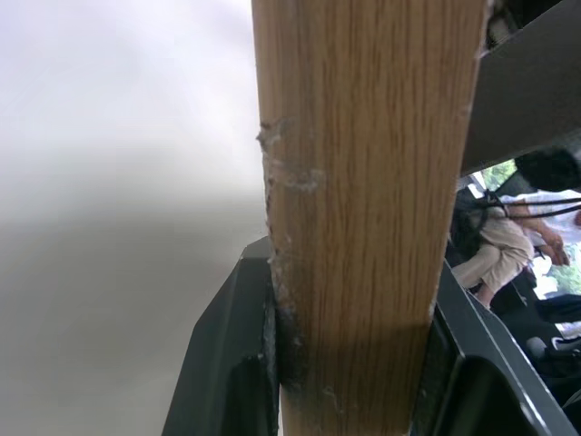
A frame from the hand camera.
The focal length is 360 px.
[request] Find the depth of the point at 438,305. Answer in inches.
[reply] 2.5 in
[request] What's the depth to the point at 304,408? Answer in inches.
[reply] 2.7 in
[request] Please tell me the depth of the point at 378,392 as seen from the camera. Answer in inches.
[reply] 2.6 in
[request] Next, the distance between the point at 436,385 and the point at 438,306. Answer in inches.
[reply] 0.5 in
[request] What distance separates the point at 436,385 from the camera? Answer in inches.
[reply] 2.4 in
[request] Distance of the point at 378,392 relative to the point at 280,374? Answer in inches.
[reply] 0.7 in
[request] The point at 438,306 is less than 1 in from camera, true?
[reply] no
